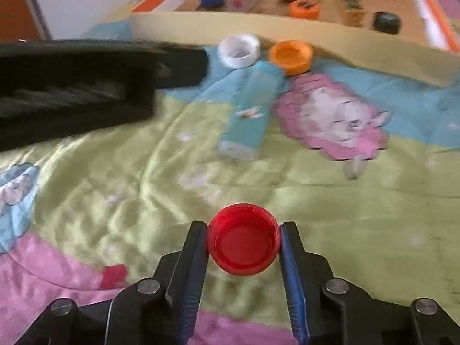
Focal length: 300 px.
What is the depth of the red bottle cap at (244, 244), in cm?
12.1
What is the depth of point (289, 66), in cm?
20.7
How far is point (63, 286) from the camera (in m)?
0.12
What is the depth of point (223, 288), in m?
0.12
